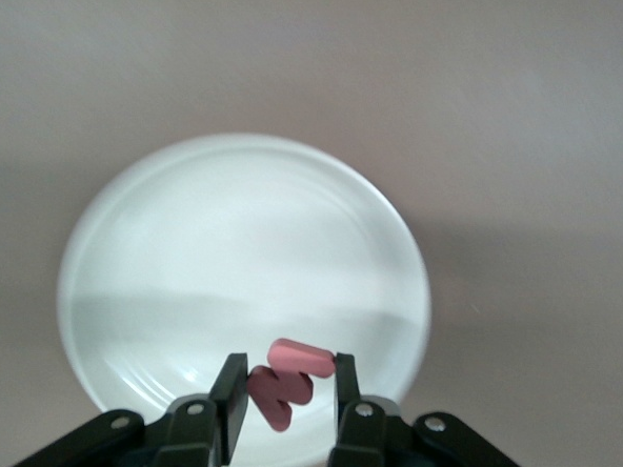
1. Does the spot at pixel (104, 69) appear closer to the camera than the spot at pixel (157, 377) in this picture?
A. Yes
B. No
A.
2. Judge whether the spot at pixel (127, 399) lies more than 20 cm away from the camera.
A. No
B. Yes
B.
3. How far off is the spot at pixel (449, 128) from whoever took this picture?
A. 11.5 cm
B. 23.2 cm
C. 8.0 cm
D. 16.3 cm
B.
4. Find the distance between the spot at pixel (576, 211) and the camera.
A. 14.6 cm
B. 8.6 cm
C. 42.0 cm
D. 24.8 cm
D.
